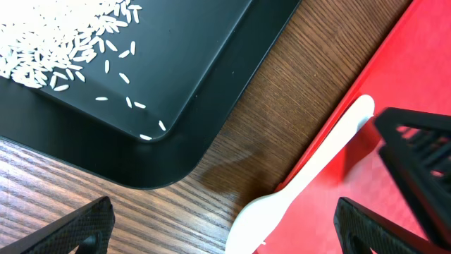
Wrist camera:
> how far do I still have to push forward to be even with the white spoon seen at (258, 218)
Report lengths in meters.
0.037 m
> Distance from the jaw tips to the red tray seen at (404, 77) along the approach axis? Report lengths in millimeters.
119 mm
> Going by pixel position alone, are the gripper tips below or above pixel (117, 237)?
Above
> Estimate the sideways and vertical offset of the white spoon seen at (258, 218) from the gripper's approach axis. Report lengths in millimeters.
Right by 22 mm, down by 46 mm
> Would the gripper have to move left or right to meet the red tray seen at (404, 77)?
Right
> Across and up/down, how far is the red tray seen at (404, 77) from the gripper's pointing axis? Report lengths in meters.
Right by 0.150 m, up by 0.026 m
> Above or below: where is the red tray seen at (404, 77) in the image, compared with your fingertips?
Above
